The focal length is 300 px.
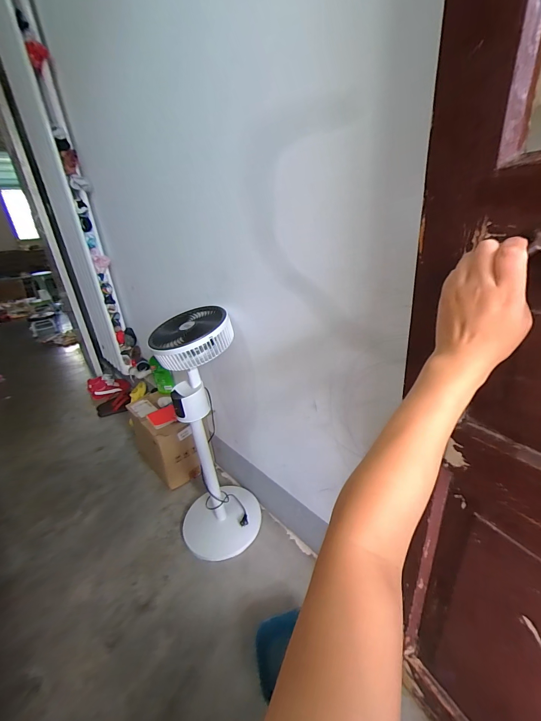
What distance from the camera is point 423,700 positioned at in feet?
2.25

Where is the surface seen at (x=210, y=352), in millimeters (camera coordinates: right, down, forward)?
(-164, -21, 834)

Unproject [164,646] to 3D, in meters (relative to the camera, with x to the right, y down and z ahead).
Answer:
(-0.286, 0.771, 0.822)

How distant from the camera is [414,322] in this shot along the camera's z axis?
41.7 centimetres

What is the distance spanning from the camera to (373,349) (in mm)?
583

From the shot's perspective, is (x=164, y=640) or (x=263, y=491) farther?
(x=263, y=491)

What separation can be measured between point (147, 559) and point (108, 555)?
0.422 ft

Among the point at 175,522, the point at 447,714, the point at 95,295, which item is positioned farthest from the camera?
the point at 95,295

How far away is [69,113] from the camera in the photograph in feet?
4.86

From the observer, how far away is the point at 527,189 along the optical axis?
0.28 meters

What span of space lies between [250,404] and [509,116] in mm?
898

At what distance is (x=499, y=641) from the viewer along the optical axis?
0.46 metres

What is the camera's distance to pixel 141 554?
103.5 centimetres

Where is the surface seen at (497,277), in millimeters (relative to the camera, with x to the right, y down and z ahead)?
(206, -76, 277)

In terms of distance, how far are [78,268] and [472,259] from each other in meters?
2.27

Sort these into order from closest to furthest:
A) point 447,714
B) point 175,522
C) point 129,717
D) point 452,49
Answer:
point 452,49
point 447,714
point 129,717
point 175,522

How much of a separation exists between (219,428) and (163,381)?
18.38 inches

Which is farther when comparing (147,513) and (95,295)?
(95,295)

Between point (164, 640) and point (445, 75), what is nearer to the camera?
point (445, 75)

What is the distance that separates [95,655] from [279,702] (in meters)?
0.95

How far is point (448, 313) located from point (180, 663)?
1063 mm

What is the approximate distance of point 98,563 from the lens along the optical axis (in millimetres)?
941

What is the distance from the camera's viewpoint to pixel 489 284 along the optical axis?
0.28 metres
